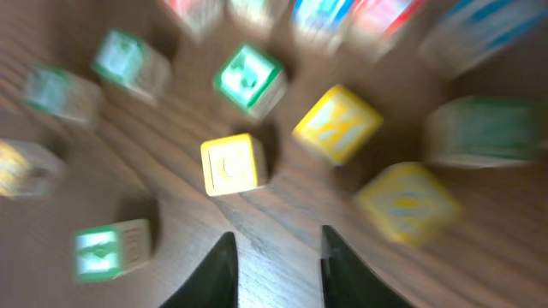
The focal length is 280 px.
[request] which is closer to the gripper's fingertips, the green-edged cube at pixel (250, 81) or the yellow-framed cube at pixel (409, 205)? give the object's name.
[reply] the yellow-framed cube
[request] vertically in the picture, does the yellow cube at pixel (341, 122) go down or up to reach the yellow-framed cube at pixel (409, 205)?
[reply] down
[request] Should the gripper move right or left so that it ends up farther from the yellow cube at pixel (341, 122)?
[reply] left
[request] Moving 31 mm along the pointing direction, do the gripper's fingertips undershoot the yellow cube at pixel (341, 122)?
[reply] yes
